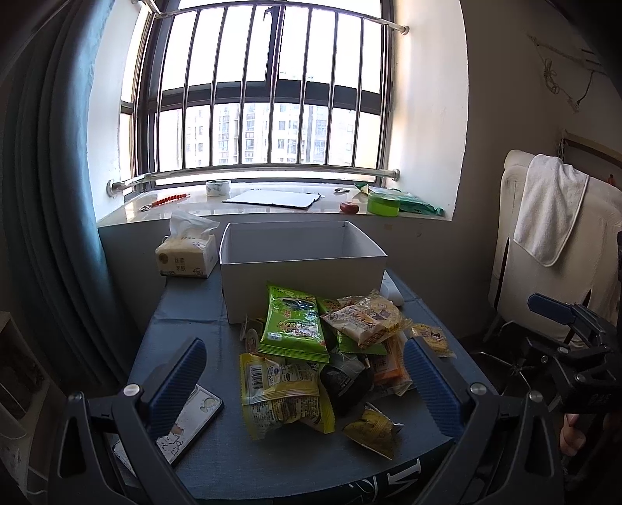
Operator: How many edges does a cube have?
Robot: A cube has 12 edges.
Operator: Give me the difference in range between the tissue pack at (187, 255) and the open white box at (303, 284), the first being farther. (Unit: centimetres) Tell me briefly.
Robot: 9.9 cm more distance.
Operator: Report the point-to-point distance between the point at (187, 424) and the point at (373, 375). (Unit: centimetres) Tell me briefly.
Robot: About 24.3 cm.
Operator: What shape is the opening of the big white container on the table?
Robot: Its opening is rectangular.
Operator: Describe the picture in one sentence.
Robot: A pile of packaged snacks sits in front of an open white box on a dark blue-covered table below a barred window, with black gripper arms at the edges.
